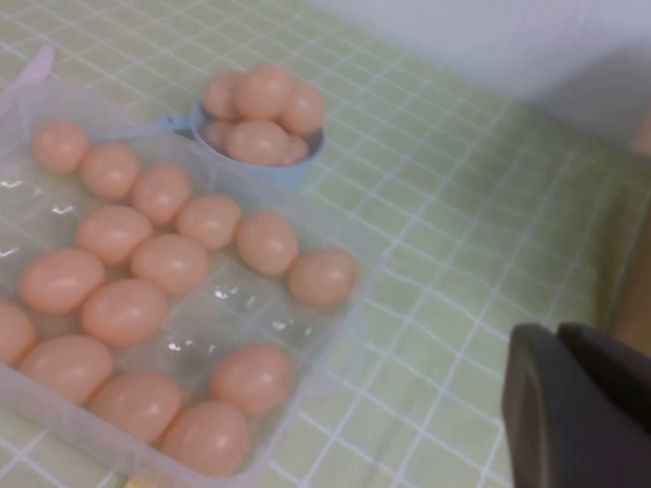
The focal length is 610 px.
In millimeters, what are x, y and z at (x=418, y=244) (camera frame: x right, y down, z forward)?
(90, -6, 547)

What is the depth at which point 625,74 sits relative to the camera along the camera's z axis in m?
0.699

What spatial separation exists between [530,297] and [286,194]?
22.7 centimetres

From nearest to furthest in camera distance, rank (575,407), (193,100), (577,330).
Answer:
(575,407)
(577,330)
(193,100)

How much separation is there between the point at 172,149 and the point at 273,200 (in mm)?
95

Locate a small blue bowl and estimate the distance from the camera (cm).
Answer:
[269, 172], 50.3 cm

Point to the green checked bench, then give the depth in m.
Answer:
(458,214), 0.588 m

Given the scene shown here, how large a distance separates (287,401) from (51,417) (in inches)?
5.24

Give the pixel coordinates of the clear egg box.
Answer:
[336, 351]

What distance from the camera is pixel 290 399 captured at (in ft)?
1.239

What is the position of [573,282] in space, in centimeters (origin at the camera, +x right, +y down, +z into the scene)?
(22.7, 2.8, 55.0)

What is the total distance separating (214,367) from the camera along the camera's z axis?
41.1cm

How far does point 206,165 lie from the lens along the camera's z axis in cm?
49.5

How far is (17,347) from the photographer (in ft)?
1.203

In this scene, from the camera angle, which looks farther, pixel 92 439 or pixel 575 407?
pixel 92 439

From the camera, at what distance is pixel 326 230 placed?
468mm

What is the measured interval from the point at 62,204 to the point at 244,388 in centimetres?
22.5

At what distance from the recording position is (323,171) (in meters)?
0.589

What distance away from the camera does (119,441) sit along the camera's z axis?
319 mm

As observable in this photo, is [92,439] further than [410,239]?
No
